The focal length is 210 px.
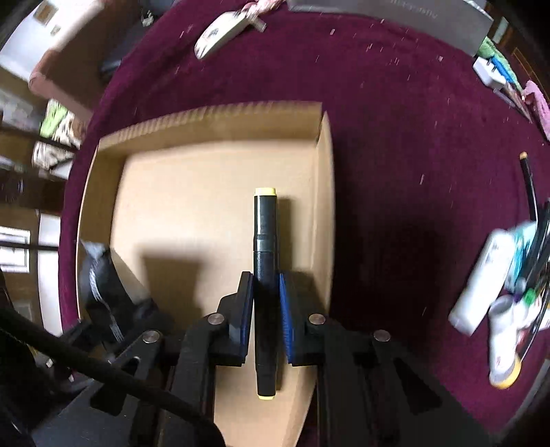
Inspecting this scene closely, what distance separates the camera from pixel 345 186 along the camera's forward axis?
0.145 m

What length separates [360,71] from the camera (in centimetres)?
14.9

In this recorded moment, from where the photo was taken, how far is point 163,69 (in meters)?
0.197

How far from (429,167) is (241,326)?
17.8 centimetres

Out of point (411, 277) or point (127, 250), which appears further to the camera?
point (127, 250)

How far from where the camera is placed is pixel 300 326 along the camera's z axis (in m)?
0.083

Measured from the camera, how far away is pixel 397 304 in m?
0.128

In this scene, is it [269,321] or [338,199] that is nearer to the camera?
[269,321]

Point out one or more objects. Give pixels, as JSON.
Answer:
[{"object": "shallow brown cardboard tray", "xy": [220, 127]}]

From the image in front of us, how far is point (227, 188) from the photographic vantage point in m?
0.158

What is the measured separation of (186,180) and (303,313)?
0.138m

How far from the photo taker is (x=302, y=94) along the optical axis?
15.8 cm

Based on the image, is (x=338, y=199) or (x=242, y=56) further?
(x=242, y=56)

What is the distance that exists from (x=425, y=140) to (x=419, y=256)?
10.0cm

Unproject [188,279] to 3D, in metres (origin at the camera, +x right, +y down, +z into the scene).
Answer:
(-0.061, 0.041, 0.158)

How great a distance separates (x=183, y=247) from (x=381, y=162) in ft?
0.560

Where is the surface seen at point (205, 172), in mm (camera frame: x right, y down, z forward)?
(-48, -45, 163)

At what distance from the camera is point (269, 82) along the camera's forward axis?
16.6cm
